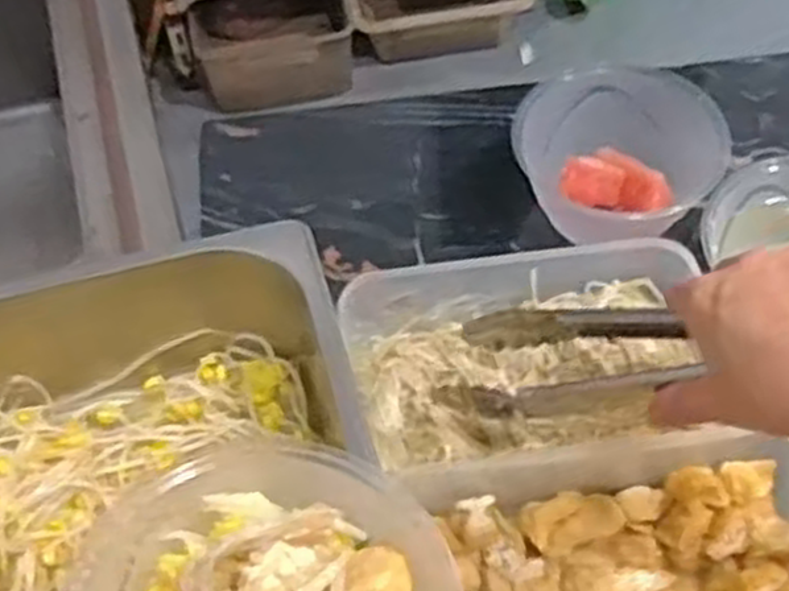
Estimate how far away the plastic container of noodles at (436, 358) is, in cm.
61.8
